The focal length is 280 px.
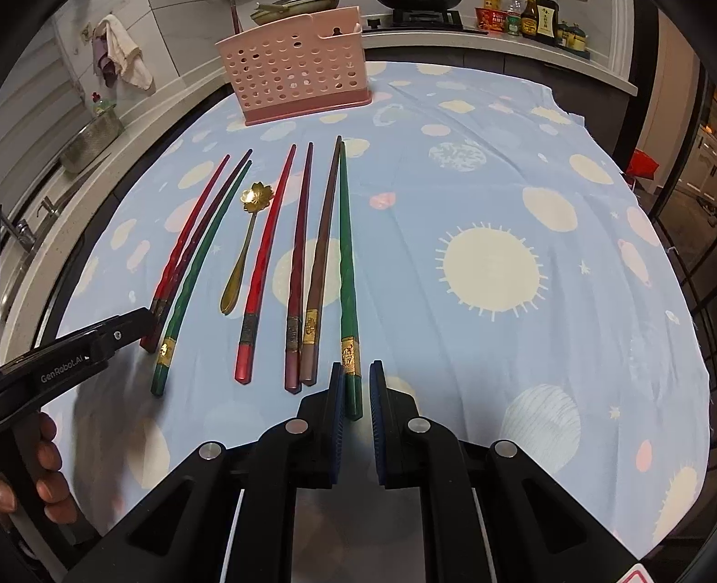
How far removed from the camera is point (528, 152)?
21.5cm

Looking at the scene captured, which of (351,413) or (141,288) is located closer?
(351,413)

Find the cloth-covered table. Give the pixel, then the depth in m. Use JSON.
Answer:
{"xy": [515, 201], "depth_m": 0.179}

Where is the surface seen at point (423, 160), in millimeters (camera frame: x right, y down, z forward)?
(55, -112, 217)

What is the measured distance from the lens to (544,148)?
21.9 cm

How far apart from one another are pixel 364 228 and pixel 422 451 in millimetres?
145

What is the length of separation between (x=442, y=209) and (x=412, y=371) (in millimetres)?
113

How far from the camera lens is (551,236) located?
159 mm

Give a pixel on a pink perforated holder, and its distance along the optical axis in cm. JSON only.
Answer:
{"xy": [301, 81], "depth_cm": 28.3}

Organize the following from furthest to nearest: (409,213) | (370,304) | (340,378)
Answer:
(409,213) > (370,304) > (340,378)

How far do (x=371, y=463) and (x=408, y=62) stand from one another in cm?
57.8

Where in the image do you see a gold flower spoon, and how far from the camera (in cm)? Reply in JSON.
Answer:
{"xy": [246, 244], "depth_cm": 19.3}

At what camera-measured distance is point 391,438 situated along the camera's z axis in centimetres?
7.0

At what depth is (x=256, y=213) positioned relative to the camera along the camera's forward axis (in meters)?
0.21

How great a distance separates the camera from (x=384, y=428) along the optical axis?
0.07 m

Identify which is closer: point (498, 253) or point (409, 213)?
point (498, 253)

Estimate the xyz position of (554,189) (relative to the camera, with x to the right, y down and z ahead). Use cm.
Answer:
(16.4, -8.8, 18.4)

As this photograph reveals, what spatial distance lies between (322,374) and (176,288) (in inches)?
5.45

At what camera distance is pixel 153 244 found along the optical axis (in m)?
0.22

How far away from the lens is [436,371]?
0.413ft
